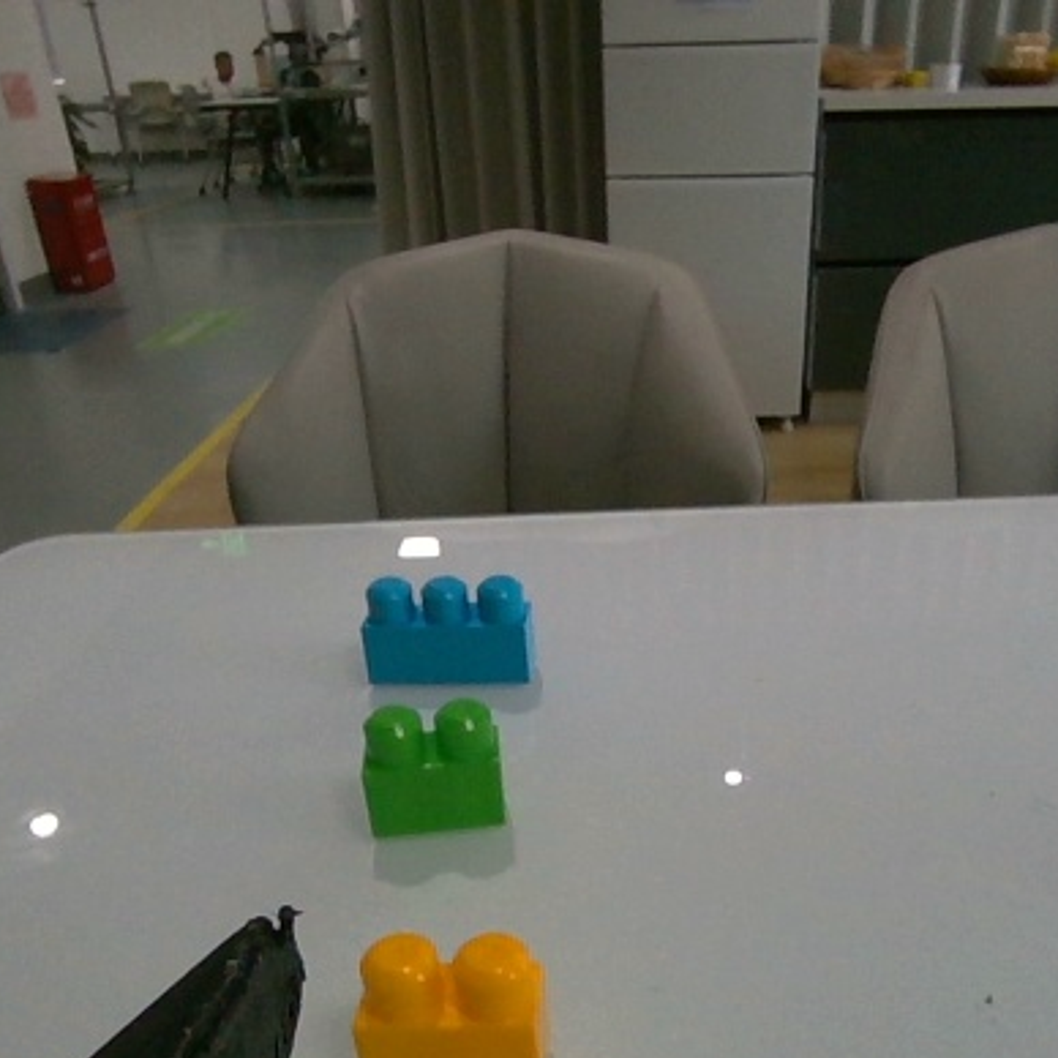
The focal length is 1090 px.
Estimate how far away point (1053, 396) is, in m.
1.021
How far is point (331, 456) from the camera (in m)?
1.024
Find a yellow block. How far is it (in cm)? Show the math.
Location: (451, 1018)
Endpoints: (355, 1018), (543, 1018)
Span in pixels = 543 - 355 = 188 px
Real span ≈ 6.5 cm
Distance = focal length · real span / span in pixels = 1090 · 6.5 / 188 = 37.7 cm
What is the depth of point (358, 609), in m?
0.740
